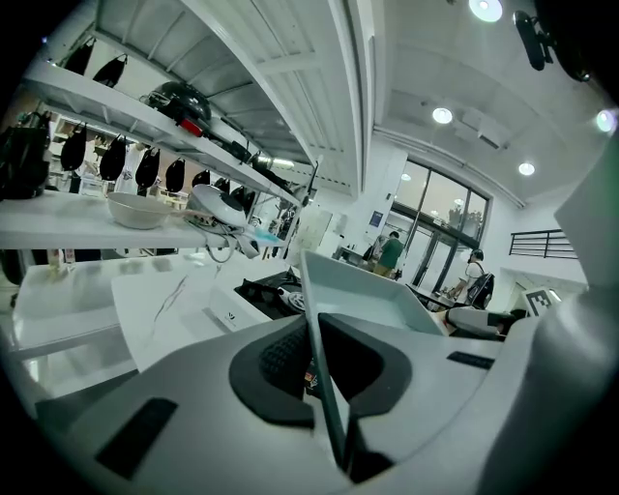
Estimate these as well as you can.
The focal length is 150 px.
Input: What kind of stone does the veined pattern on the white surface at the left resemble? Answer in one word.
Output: Marble
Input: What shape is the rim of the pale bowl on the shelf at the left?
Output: Round
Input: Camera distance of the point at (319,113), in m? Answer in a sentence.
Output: The distance from the camera to the point at (319,113) is 1.67 m.
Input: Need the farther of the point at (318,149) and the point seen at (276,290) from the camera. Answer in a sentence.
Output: For the point at (318,149) versus the point seen at (276,290), the deeper object is the point at (318,149).
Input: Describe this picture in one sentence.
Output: A fisheye view from a gripper shows its jaws around the edge of a pale tray in a bright white room, with shelves on the left and a person in a green top in the background.
